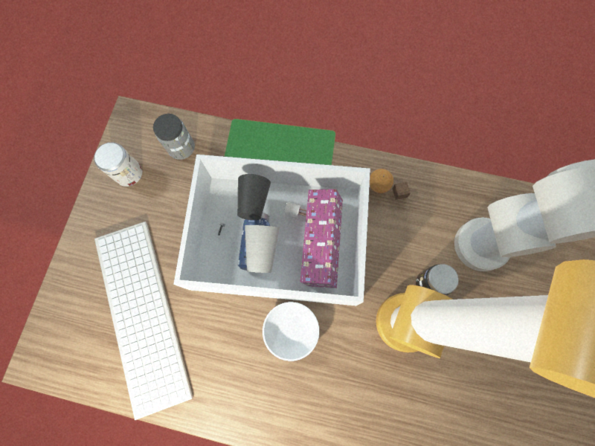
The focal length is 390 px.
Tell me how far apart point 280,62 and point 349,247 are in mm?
1498

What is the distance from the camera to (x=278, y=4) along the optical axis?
2.222m

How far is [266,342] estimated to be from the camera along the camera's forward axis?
88.1 centimetres

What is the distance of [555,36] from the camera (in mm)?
2135

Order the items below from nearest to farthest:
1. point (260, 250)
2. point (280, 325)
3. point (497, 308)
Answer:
point (497, 308) → point (260, 250) → point (280, 325)

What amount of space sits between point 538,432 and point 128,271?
3.256 ft

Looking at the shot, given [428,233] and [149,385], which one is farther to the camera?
[428,233]

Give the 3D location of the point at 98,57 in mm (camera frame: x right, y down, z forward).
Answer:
(-1085, -903, 2148)

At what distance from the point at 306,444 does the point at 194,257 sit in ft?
1.586

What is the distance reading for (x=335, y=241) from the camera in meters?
0.901

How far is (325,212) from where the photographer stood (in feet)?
2.963

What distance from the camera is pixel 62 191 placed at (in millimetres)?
1945

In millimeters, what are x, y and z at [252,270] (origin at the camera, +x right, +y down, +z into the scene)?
(-97, 102, 846)

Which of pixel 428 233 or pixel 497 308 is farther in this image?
pixel 428 233

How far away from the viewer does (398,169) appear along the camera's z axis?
1.021m

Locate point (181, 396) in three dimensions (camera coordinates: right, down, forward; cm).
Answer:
(-25.7, 38.4, 87.0)

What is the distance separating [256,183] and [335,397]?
51.1 centimetres

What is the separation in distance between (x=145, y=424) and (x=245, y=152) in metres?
1.310

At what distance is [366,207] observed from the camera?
87.1 centimetres

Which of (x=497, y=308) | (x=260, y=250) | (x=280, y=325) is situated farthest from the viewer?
(x=280, y=325)

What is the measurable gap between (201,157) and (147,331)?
420 mm

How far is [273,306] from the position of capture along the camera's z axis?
93.5cm
